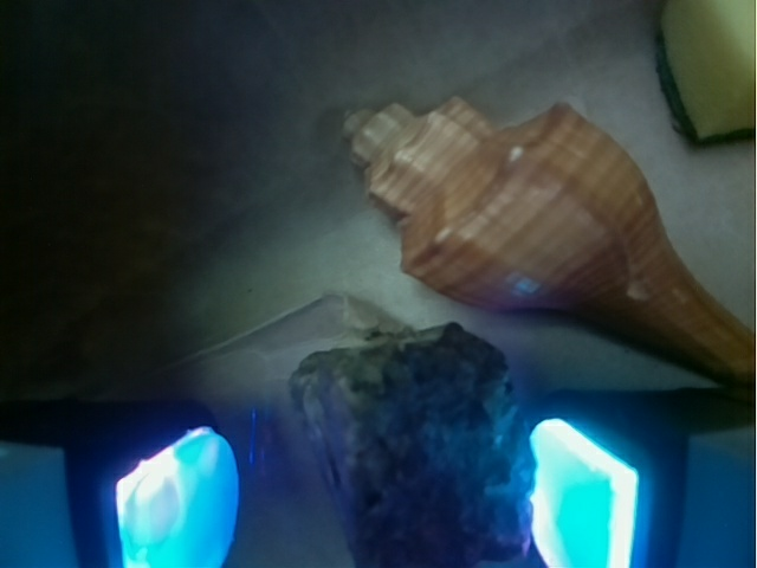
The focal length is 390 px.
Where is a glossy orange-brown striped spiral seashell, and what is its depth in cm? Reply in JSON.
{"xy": [531, 237], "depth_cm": 4.7}
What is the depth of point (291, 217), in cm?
7.6
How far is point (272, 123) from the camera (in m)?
0.067
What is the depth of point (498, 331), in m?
0.068
